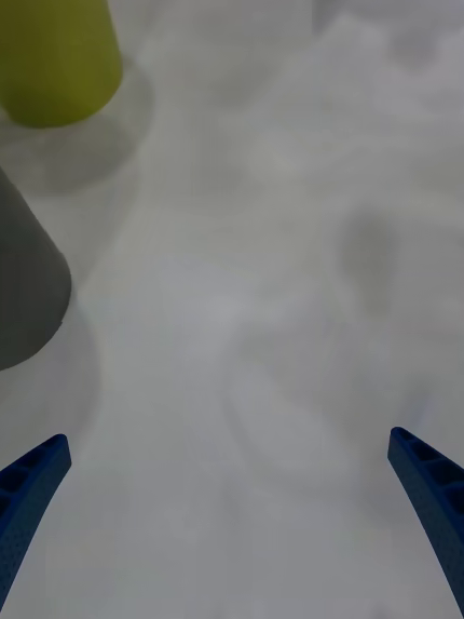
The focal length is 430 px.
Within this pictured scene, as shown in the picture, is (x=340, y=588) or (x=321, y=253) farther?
(x=321, y=253)

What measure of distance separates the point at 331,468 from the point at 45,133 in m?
0.478

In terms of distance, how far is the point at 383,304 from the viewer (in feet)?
1.283

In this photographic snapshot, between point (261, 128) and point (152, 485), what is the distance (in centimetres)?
38.4

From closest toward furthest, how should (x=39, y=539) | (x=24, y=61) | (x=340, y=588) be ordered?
(x=340, y=588), (x=39, y=539), (x=24, y=61)

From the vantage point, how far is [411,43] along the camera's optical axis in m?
0.499

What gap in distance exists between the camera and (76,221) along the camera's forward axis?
1.490 feet

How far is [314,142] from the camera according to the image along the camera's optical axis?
1.517ft

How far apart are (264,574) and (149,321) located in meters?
0.237

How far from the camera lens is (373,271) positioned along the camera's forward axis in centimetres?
40.3

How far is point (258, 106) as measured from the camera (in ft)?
1.597

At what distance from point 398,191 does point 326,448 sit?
26.5 cm

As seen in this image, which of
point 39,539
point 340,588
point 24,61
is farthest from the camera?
point 24,61

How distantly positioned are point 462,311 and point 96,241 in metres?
0.363

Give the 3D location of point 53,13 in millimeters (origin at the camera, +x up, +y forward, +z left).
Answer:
(266, 389, 161)

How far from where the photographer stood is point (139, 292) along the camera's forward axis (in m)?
0.418

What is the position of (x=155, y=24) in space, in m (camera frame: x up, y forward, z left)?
(0.363, 0.549, 0.097)

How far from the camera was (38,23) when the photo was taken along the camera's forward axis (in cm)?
38.7

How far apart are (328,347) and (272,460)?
11.1 centimetres

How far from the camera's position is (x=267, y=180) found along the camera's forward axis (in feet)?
1.478

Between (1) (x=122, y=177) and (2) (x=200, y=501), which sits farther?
(1) (x=122, y=177)

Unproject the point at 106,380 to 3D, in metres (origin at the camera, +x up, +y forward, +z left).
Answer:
(-0.066, 0.389, 0.116)

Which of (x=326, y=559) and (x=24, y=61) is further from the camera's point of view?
(x=24, y=61)
